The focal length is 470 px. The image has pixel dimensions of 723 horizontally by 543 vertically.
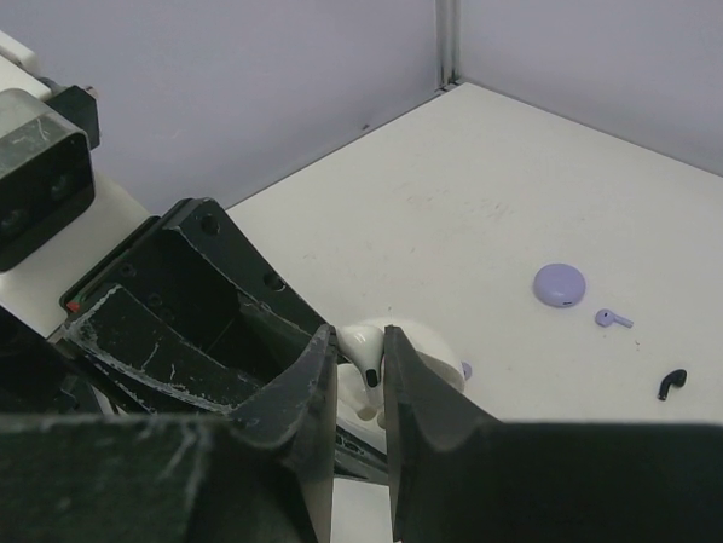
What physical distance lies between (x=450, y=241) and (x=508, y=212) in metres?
0.087

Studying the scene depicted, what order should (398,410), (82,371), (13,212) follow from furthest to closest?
(82,371), (13,212), (398,410)

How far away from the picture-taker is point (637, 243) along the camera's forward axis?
512mm

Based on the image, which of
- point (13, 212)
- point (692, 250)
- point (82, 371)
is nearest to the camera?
point (13, 212)

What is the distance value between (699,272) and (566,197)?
0.169 m

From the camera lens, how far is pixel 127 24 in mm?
546

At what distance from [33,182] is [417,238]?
456mm

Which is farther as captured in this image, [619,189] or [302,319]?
[619,189]

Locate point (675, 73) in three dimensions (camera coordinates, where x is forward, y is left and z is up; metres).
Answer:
(0.568, -0.382, 0.242)

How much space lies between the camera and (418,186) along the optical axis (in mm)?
632

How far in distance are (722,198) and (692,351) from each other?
237 mm

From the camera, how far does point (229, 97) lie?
0.666 meters

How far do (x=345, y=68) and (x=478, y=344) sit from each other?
516 mm

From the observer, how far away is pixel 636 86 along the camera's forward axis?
0.613 metres

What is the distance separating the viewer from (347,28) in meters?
0.718

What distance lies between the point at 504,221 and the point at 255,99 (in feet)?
1.310

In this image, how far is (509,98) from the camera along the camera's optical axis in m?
0.764

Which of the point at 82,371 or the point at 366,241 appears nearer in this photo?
the point at 82,371

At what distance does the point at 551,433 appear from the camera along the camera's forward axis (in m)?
0.033

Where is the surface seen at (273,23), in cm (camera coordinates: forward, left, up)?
(64.6, 12.0, 33.8)

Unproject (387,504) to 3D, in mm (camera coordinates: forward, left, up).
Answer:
(359, -20, -181)

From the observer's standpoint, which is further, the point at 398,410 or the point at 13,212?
the point at 13,212

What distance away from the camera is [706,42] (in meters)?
0.528
